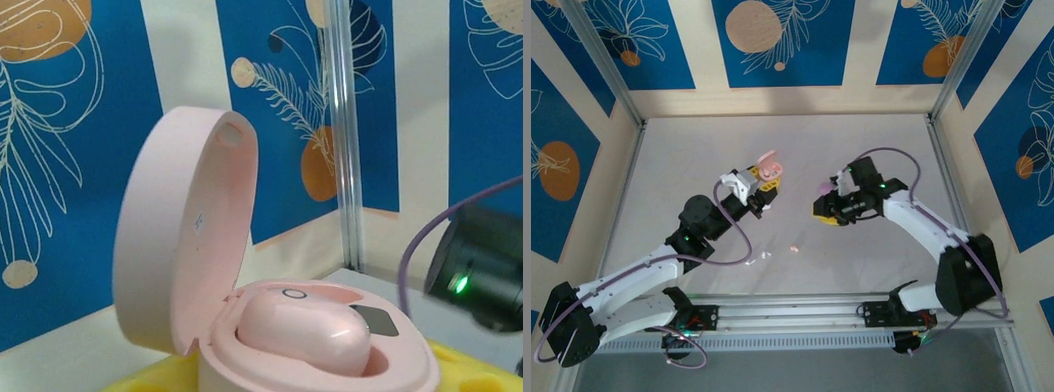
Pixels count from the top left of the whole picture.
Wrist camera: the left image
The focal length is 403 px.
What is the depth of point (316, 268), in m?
0.900
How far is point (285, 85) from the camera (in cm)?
76.4
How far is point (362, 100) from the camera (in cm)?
84.6
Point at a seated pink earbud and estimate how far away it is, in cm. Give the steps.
Pixel: (303, 338)
Endpoints: (245, 308), (370, 348)
Apparent size = sqrt((370 - 245)**2 + (348 - 308)**2) = 131 px
Physical size ~ 2.1 cm
Depth = focal length * physical size / apparent size = 403 * 2.1 / 131 = 6.5 cm
